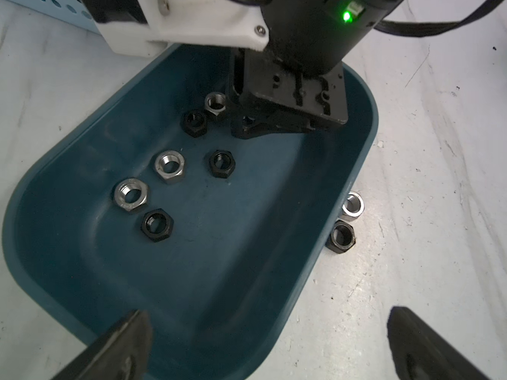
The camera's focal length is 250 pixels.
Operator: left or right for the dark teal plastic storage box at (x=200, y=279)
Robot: left
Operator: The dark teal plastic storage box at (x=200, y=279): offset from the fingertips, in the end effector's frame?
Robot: left: 1.7 inches, then down: 2.6 inches, then forward: 2.9 inches
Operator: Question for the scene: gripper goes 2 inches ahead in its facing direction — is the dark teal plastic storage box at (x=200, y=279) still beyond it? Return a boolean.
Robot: true
